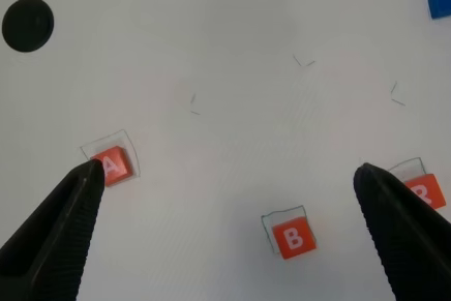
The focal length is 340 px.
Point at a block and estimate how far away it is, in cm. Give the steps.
Pixel: (293, 234)
Edges: (277, 243), (310, 231)
Span in pixels = √((310 − 277)² + (243 − 231)²) = 35 px
True span ≈ 3.0 cm
Depth = focal length × true span ÷ span in pixels = 340 × 3.0 ÷ 35 = 29.1 cm
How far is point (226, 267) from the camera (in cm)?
31.0
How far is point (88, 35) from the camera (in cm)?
33.9
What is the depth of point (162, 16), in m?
0.331
